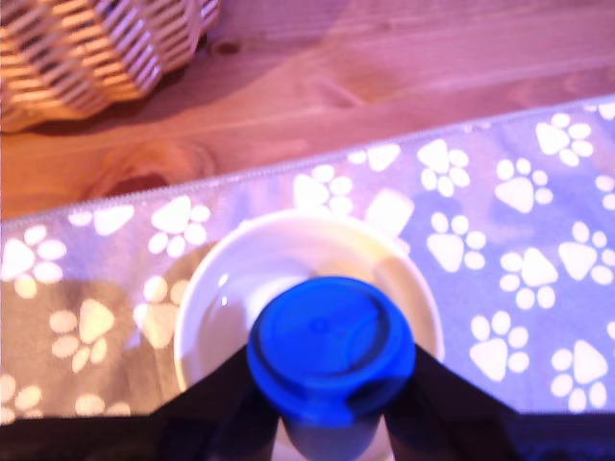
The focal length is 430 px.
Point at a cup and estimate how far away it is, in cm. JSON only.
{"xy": [330, 350], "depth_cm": 8.7}
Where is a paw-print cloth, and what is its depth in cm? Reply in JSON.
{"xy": [498, 206], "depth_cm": 23.2}
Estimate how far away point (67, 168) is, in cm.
22.3
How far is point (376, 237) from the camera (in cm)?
14.3
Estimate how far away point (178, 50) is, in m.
0.20
